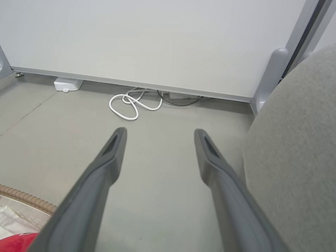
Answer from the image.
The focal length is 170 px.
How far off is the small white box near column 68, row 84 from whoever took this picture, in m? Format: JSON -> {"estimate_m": 0.657}
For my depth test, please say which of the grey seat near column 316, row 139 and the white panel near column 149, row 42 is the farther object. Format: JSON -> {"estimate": "white panel"}
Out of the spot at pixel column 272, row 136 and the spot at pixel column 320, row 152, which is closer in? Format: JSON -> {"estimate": "spot at pixel column 320, row 152"}
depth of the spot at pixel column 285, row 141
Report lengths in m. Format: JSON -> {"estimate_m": 0.204}
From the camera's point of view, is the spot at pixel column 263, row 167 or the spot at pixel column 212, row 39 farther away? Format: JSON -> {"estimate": "spot at pixel column 212, row 39"}
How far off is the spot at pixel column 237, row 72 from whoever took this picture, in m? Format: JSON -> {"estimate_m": 0.521}
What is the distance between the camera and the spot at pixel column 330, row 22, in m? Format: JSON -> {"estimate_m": 0.400}
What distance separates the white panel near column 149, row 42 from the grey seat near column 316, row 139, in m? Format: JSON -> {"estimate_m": 0.474}
